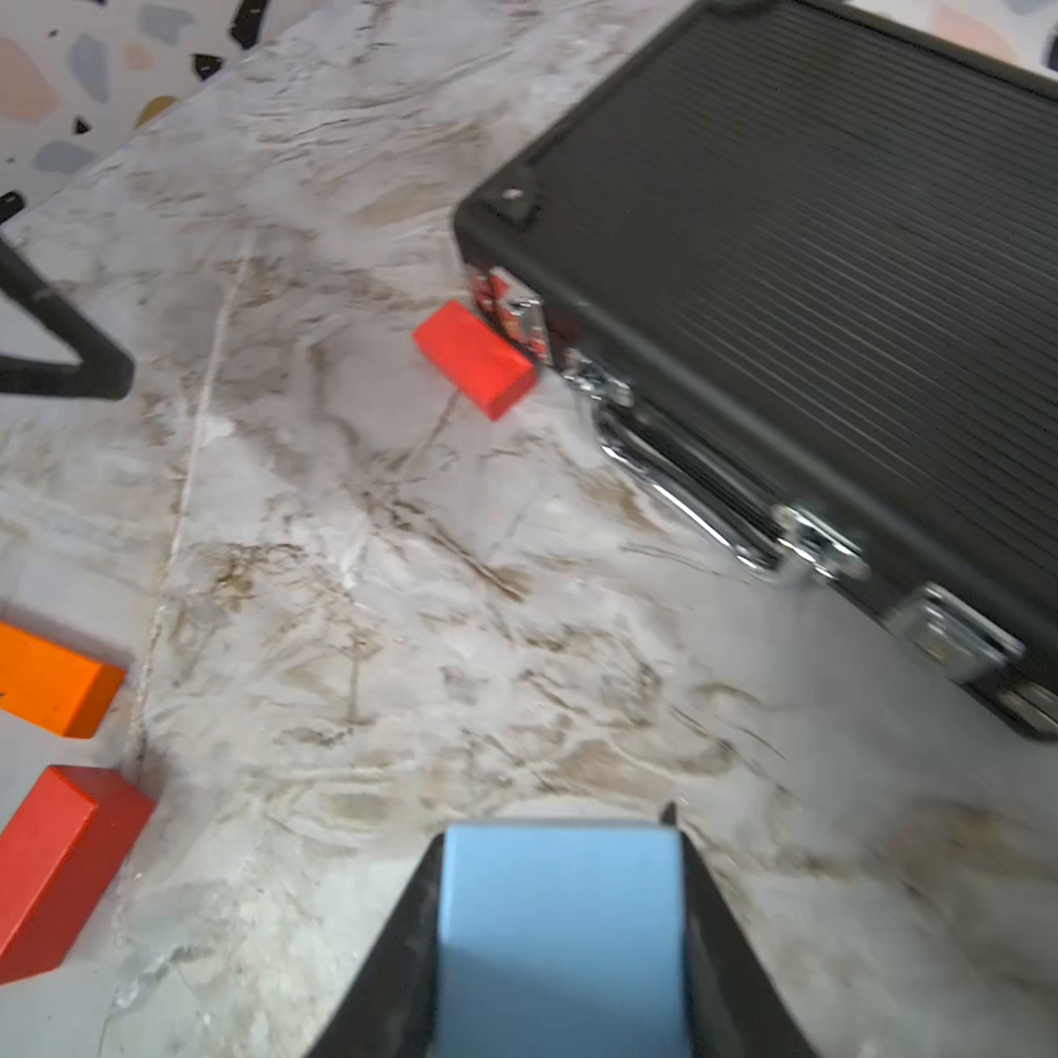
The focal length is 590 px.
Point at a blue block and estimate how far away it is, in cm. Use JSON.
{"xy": [558, 897], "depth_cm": 7.0}
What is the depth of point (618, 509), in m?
0.261
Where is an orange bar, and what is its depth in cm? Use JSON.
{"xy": [5, 666], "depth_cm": 25.5}
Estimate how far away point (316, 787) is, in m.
0.233
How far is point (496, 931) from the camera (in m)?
0.069
